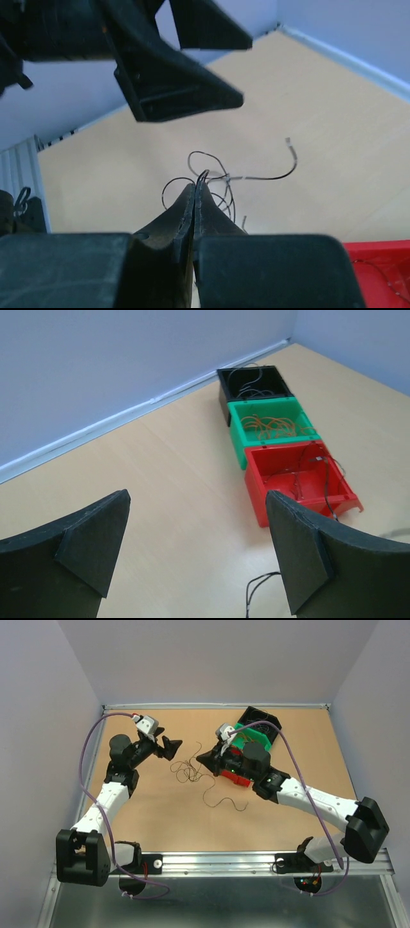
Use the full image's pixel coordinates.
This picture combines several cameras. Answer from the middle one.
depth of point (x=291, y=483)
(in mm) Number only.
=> 466
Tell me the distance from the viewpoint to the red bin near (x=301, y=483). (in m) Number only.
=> 0.467
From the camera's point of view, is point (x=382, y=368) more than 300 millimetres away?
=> Yes.
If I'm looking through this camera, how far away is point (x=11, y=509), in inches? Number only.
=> 16.4
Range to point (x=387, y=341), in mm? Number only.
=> 653
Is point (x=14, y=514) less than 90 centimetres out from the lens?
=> Yes.
